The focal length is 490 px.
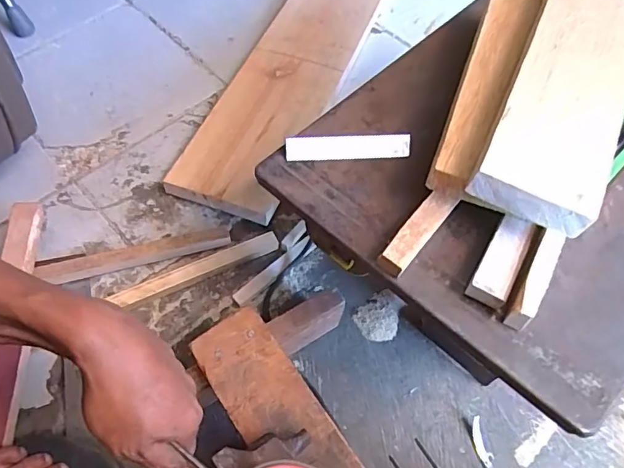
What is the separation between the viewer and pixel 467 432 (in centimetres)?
56.1

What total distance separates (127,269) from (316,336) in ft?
0.867

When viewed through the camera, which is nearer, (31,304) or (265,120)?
(31,304)

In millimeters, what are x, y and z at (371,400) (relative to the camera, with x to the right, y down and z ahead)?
(69, 201, 575)

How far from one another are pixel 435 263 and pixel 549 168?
10.5 cm

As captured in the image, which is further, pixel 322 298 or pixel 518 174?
pixel 322 298

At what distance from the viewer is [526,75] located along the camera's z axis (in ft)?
1.345

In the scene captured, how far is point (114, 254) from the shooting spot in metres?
0.608

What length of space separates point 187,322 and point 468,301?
1.204ft

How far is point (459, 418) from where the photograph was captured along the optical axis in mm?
569

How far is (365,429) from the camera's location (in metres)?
0.558

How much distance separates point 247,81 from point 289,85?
68 mm

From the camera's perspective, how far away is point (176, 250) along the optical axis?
0.628m

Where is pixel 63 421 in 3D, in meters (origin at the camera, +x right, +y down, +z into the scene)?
(-0.292, 0.220, 0.532)

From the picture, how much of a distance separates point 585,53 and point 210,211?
46.4cm

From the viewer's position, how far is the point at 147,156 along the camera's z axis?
2.409 ft

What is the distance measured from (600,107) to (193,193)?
0.476 metres

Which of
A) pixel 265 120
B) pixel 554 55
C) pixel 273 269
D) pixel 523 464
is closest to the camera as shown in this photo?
pixel 554 55

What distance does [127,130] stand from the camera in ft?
2.506

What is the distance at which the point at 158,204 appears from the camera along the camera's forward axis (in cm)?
69.3

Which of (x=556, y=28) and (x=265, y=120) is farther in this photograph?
(x=265, y=120)

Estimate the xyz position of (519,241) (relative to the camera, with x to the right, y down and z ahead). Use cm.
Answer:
(15.9, 0.7, 39.2)

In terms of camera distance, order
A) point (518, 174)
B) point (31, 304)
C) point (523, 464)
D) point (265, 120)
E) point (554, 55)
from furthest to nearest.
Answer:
point (265, 120), point (523, 464), point (554, 55), point (518, 174), point (31, 304)
